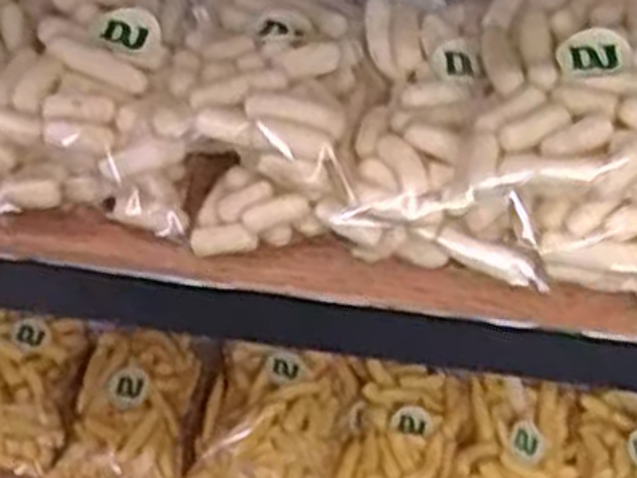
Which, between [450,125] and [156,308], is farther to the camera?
[156,308]

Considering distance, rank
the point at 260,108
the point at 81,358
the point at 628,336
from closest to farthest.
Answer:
the point at 260,108
the point at 628,336
the point at 81,358

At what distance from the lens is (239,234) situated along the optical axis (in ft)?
1.56

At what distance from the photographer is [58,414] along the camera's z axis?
806 mm

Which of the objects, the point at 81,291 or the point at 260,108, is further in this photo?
the point at 81,291

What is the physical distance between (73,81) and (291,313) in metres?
0.14

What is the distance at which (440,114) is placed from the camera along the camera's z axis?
0.46 metres

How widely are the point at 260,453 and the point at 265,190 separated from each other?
34.2 cm

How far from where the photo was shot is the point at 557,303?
0.48 m

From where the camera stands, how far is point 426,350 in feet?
1.67

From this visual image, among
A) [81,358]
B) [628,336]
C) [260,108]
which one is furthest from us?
[81,358]

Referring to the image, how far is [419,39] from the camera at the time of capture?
0.48m

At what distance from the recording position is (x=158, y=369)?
2.664 ft

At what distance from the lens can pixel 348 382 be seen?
82.8 cm

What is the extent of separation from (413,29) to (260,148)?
96mm

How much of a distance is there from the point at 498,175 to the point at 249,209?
11.2 cm

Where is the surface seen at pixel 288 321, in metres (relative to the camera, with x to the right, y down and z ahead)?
(-0.014, 0.037, 0.503)

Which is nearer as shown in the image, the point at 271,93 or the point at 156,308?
the point at 271,93

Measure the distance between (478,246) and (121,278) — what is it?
159mm

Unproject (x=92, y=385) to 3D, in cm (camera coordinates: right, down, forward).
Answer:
(-16.3, 10.5, 81.2)

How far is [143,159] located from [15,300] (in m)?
0.11

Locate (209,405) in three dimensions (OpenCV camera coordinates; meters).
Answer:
(-0.079, 0.120, 0.817)

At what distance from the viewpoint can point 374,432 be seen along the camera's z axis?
0.80m
